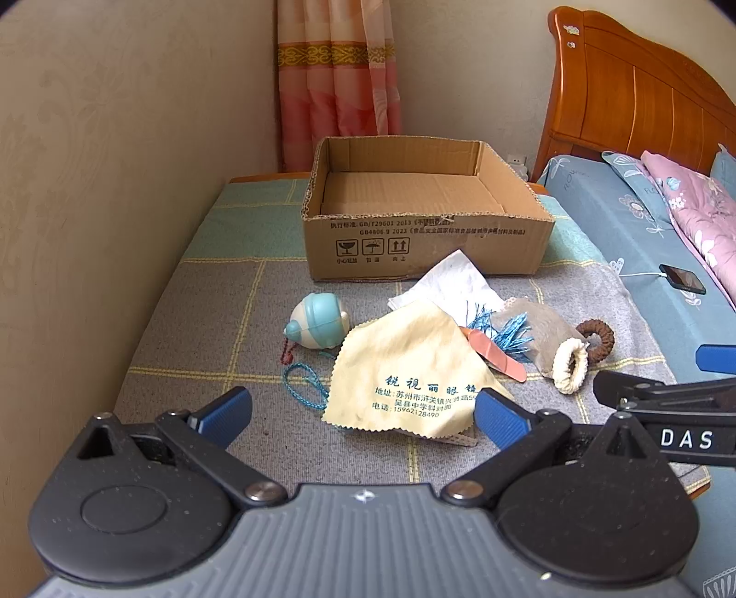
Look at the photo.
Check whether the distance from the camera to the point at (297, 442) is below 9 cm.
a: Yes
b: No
b
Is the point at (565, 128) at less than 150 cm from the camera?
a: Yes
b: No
a
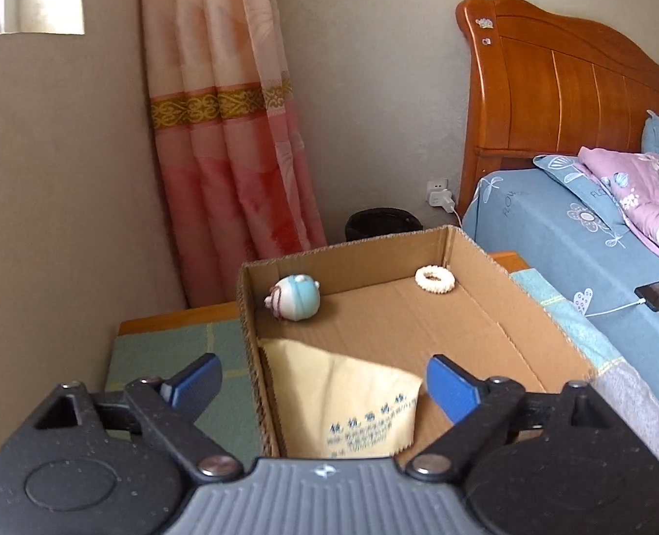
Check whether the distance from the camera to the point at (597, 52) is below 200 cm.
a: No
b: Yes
b
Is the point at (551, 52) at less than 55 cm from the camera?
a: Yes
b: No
b
